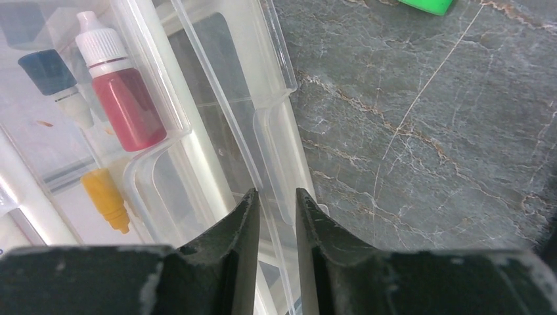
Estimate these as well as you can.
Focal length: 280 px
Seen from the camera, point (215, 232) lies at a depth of 9 centimeters.
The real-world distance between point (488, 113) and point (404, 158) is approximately 4 centimeters.
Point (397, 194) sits 17 centimeters from the camera.
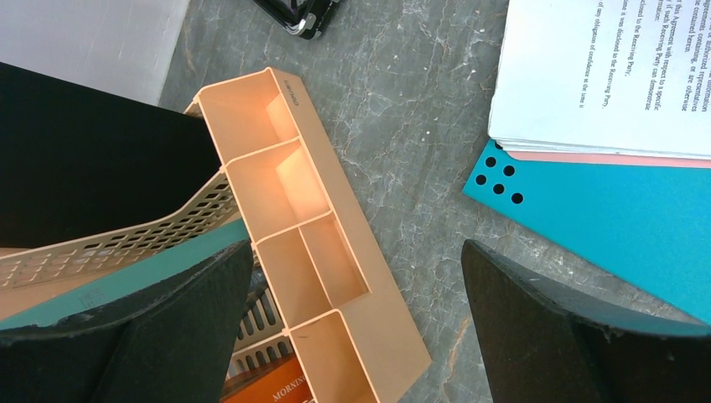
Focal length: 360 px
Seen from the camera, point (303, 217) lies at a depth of 37 centimeters.
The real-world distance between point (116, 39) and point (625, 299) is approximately 65 centimeters.
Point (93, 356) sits 6 centimeters from the camera.
